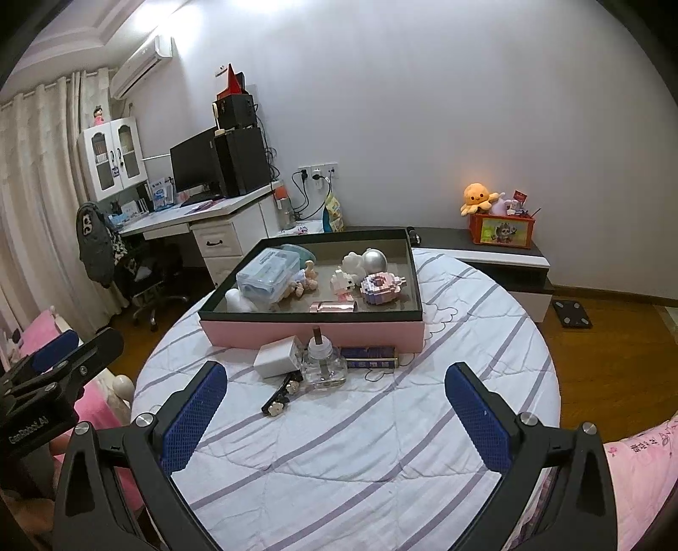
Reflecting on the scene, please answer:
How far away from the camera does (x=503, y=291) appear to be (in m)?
0.339

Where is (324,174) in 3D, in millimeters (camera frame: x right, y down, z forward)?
(-56, -661, 1396)

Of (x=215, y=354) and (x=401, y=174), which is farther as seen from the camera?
(x=401, y=174)

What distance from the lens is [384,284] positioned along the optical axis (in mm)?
350

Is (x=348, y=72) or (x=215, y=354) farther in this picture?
(x=348, y=72)

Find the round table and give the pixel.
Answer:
(381, 445)

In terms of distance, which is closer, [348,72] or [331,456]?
[331,456]

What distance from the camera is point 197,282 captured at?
6.830 ft

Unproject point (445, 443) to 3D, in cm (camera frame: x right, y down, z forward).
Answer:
(9.4, 13.0, 18.0)

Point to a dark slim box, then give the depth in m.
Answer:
[368, 355], 0.273 m

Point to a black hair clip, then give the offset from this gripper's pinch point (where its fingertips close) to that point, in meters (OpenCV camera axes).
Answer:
(279,399), offset (-0.056, 0.073, 0.114)

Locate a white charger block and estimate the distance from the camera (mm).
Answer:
(275, 355), 273 mm

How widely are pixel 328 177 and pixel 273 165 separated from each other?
370 mm

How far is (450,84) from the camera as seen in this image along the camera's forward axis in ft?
2.954

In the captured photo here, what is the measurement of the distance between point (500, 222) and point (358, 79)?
1.021 m

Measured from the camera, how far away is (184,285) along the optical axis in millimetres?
2052

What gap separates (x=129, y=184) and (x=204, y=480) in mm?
2535

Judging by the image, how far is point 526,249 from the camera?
40.41 inches

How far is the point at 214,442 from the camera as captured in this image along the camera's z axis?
0.206m

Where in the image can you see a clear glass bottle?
(321, 367)

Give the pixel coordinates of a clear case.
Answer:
(266, 274)

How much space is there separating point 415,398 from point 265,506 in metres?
0.170

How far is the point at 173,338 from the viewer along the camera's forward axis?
353mm
